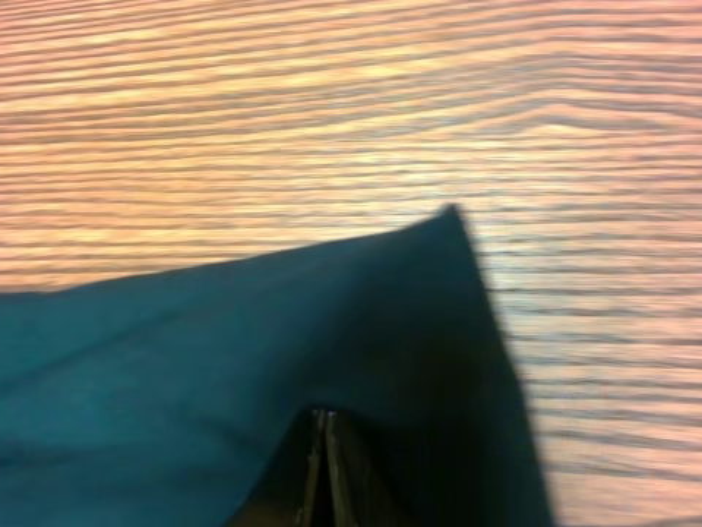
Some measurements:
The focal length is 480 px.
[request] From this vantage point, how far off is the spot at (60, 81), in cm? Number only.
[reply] 14.1
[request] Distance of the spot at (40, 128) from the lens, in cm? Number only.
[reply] 13.7
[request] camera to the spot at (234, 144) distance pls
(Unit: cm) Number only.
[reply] 12.9
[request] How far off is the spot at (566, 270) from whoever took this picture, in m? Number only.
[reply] 0.111
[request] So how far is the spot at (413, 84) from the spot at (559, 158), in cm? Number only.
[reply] 4.2
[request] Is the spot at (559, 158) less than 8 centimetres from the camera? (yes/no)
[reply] no
